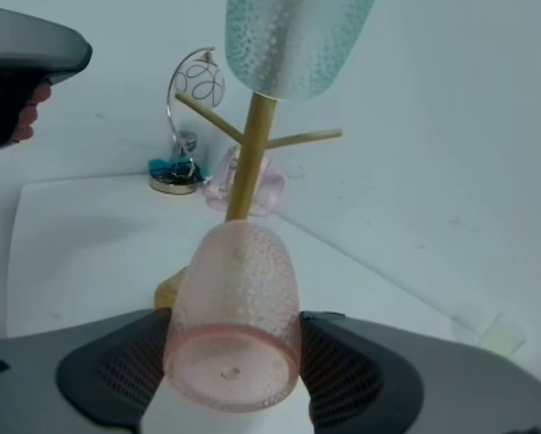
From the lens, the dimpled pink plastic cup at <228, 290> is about 0.083m away.
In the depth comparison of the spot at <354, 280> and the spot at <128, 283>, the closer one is the spot at <128, 283>.
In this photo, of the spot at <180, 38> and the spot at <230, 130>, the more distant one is the spot at <180, 38>.
